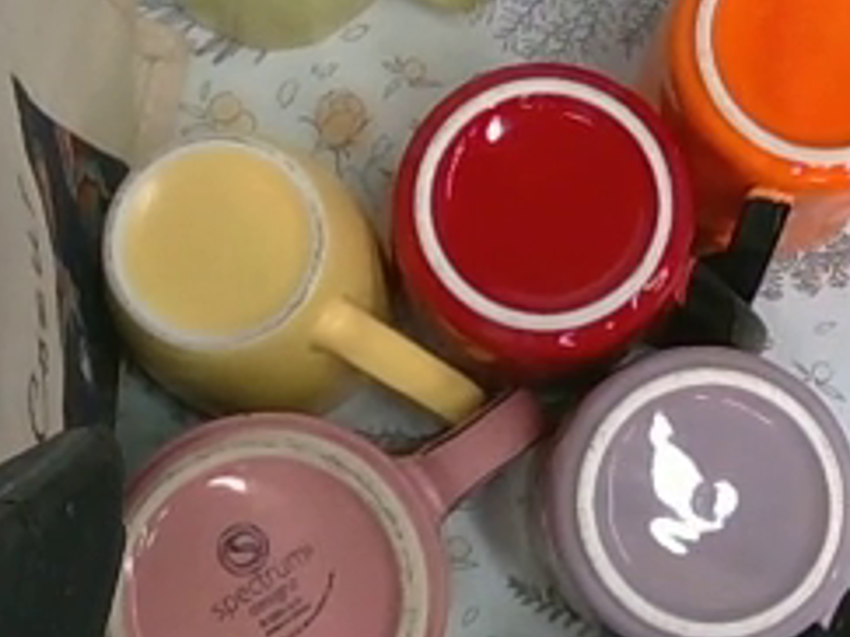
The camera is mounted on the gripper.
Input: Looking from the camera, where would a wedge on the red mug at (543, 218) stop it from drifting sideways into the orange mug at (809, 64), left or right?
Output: Right.
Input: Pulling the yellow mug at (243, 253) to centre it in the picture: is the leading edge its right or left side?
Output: Right.
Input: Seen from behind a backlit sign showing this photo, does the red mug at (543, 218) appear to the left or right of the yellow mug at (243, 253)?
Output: Left.
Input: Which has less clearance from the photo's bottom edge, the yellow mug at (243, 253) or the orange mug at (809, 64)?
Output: The yellow mug.
